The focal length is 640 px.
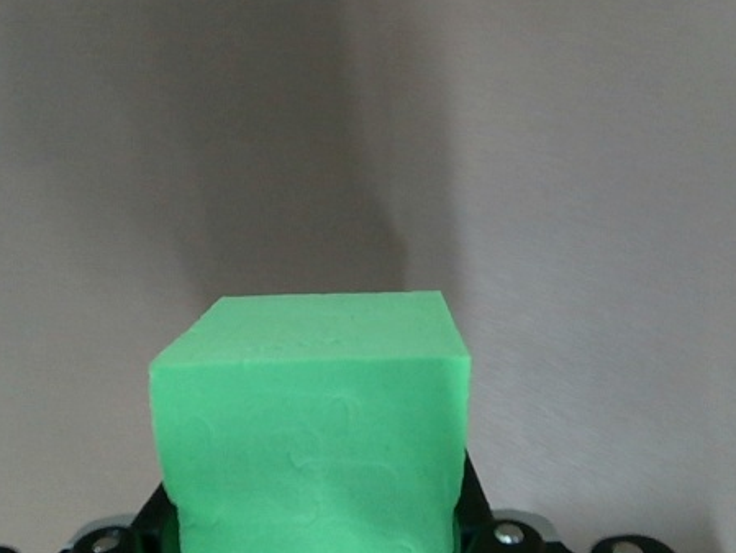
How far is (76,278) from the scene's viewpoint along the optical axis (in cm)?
22.4

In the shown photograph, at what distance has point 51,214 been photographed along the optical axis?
0.220 metres

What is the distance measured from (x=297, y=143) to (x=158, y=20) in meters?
0.062

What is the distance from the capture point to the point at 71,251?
22.2 cm

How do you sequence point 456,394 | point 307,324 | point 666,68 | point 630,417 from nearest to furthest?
point 456,394
point 307,324
point 666,68
point 630,417

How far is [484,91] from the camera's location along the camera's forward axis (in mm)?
206

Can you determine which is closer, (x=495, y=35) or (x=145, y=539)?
(x=145, y=539)

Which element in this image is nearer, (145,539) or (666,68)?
(145,539)

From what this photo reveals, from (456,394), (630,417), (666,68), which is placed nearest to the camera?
(456,394)

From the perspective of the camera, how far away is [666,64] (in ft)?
0.663

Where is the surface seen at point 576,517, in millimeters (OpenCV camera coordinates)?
(74, 86, 229)

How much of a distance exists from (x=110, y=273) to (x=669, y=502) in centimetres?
21.3

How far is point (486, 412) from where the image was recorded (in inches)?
8.84

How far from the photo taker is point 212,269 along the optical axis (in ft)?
0.725

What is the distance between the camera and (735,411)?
0.723ft

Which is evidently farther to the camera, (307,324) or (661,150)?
(661,150)

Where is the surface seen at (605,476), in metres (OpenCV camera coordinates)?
(0.084, 0.070, 0.226)

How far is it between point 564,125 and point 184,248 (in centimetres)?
13.5

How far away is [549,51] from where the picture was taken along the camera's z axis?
203 mm

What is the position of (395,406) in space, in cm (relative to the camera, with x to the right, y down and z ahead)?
(0.5, 2.4, 11.8)

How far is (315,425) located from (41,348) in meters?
0.154

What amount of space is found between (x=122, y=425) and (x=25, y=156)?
0.101 metres

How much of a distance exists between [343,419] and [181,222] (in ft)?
0.409
